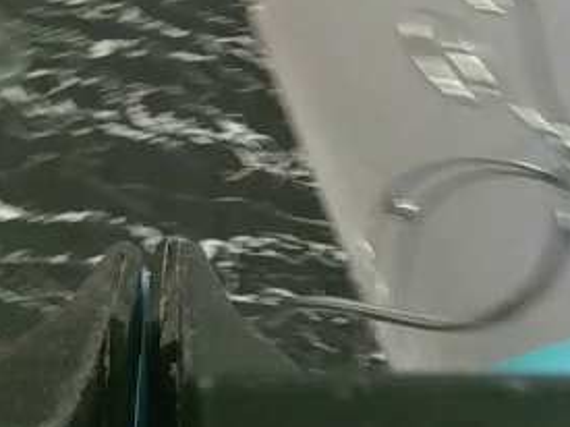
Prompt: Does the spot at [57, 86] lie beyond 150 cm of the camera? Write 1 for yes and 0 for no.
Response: 0

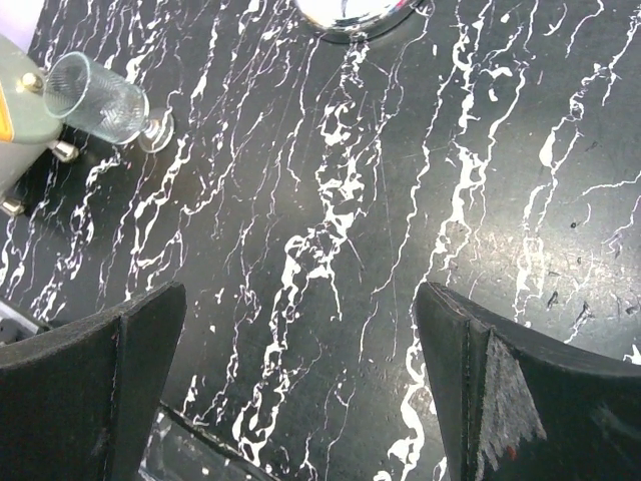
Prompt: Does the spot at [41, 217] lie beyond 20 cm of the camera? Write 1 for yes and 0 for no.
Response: 1

